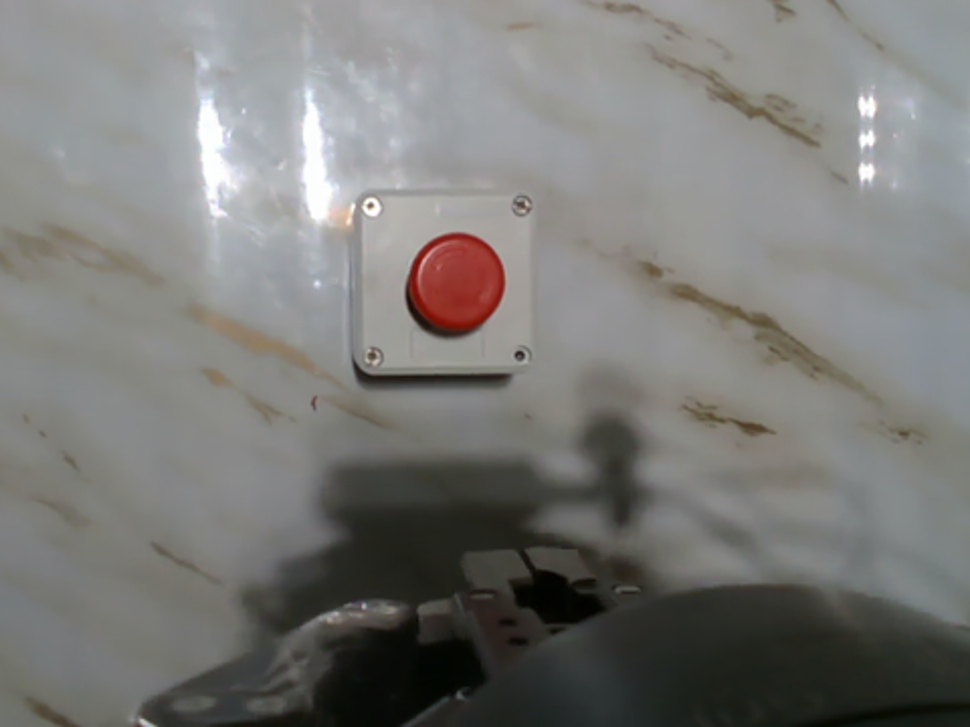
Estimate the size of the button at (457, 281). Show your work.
Real span ≈ 3.5 cm
Edges: (421, 318), (489, 249)
Apparent span = √((489 - 421)² + (318 - 249)²) = 97 px
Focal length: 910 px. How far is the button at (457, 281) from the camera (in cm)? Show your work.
Distance = focal length · real span / apparent span = 910 · 3.5 / 97 = 32.8 cm
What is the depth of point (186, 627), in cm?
42.8
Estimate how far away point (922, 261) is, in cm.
43.3
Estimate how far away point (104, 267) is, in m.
0.416
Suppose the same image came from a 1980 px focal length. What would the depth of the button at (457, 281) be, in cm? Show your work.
Distance = focal length · real span / apparent span = 1980 · 3.5 / 97 = 71.4 cm
